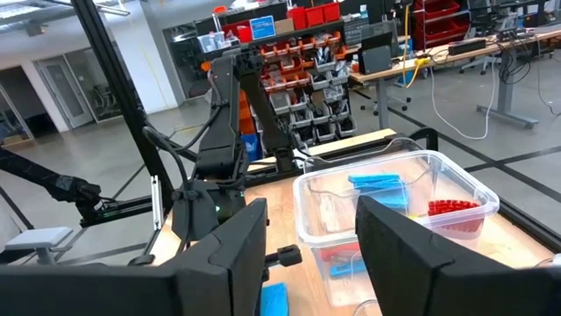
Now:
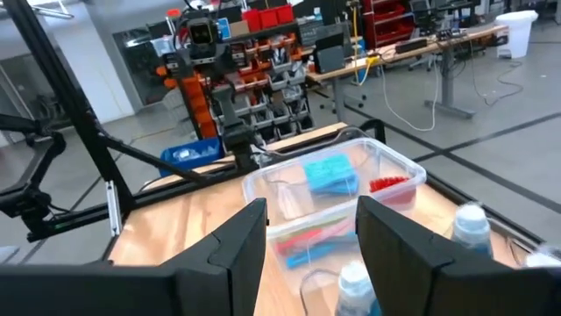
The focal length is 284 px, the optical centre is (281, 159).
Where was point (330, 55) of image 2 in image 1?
[375, 55]
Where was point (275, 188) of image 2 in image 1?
[318, 196]
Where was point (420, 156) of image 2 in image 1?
[469, 167]
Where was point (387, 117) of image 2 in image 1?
[434, 122]
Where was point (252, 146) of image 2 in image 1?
[294, 150]
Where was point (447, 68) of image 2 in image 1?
[507, 71]
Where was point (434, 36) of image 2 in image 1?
[494, 36]
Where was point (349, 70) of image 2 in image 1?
[395, 72]
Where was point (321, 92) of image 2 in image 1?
[362, 93]
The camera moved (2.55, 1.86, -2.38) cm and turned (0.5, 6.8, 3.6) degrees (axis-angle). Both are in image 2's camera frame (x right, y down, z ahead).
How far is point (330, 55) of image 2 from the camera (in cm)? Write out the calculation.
In image 1: (375, 55)
Lens distortion: small
With the camera's turn undone = (375, 55) rotated by (-0.5, -6.8, -3.6) degrees = (332, 56)
Parallax in x = 332 - 330 = 2 px, too small to triangulate
Depth by eye ≈ 232.3 cm
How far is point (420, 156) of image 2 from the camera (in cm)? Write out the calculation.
In image 1: (469, 167)
Lens distortion: small
With the camera's turn undone = (469, 167) rotated by (-0.5, -6.8, -3.6) degrees = (424, 159)
Parallax in x = 424 - 420 = 4 px, too small to triangulate
Depth by eye ≈ 227.7 cm
